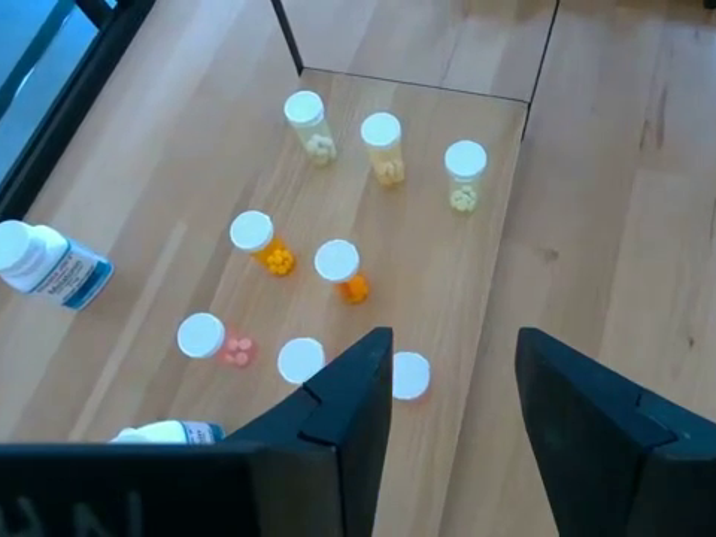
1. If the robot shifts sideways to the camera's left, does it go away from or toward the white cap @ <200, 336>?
Toward.
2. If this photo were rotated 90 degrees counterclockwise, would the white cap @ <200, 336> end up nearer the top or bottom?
Bottom.
